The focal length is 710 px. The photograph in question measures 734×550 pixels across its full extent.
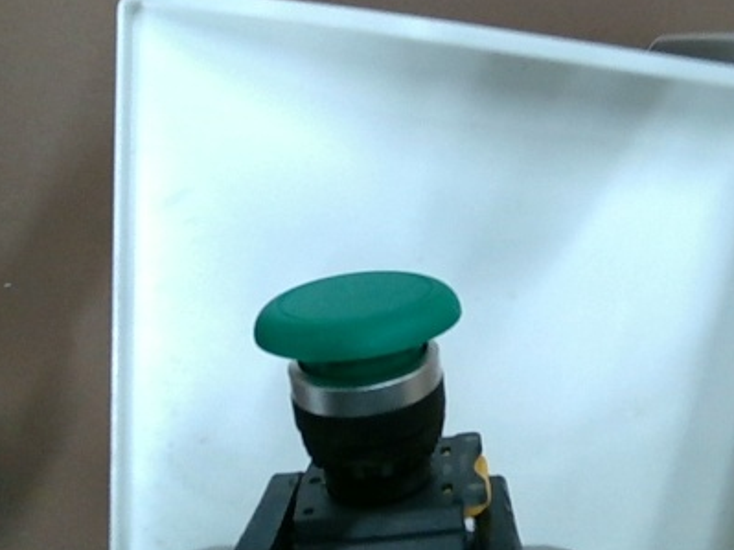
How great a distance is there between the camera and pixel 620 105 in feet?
0.76

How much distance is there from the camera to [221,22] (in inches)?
8.23

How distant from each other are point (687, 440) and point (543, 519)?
0.224 feet

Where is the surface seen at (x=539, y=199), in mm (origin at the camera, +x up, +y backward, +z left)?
(26, -244, -61)

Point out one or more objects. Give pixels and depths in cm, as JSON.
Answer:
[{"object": "drawer floor", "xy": [212, 230], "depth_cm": 23.5}, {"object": "green cap", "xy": [359, 317], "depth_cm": 13.6}]

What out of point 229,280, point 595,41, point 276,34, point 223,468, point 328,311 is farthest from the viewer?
point 595,41

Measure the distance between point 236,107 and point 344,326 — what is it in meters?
0.11

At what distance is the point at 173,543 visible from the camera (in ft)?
0.92

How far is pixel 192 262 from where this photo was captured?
23.8 centimetres

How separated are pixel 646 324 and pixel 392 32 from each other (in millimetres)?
143

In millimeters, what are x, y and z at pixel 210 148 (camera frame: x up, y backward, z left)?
(39, -224, 48)

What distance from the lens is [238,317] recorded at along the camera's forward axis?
0.811 feet

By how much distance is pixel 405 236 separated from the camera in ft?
0.80

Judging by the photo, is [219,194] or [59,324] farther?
[59,324]

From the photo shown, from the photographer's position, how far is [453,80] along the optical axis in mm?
225

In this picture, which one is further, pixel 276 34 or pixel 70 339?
pixel 70 339

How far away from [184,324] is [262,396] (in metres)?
0.04

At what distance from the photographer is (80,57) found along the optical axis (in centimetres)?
29.9
